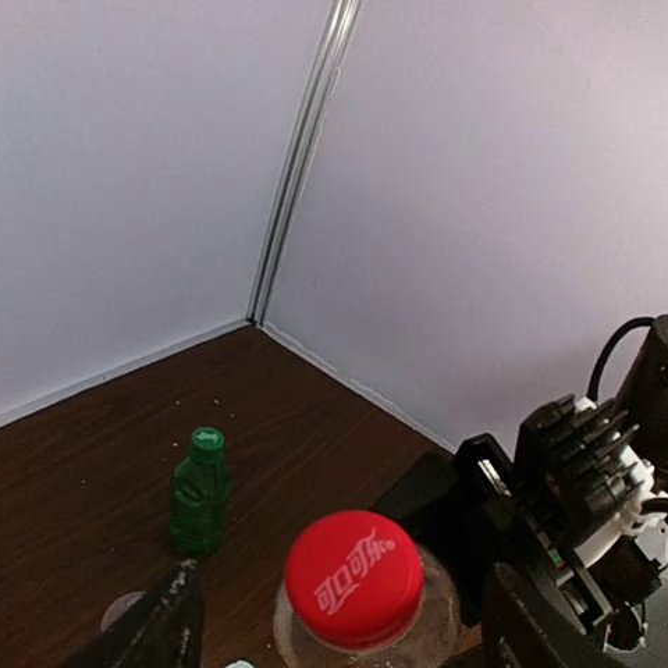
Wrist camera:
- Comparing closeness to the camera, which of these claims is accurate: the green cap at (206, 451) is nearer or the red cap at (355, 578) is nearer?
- the red cap is nearer
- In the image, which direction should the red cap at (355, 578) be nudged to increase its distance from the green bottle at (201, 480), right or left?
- right
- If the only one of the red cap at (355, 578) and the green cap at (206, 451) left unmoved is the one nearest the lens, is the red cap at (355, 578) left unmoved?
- yes
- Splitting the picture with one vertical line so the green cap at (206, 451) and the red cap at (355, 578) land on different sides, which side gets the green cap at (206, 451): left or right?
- left
